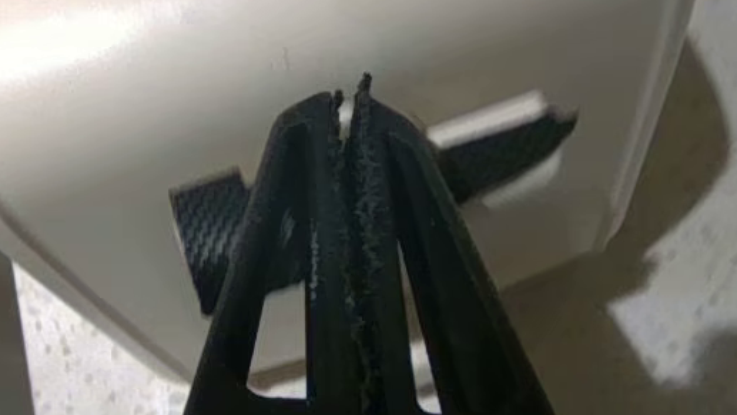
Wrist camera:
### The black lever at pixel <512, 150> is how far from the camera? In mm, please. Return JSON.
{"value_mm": 151}

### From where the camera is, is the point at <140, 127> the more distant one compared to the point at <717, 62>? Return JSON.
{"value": false}

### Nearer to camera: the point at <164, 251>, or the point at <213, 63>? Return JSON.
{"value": "point at <213, 63>"}

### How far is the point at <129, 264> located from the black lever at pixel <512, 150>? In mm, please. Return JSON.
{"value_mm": 67}

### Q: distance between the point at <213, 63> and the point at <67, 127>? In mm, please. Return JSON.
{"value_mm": 23}

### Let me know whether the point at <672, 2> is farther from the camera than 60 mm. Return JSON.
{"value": true}

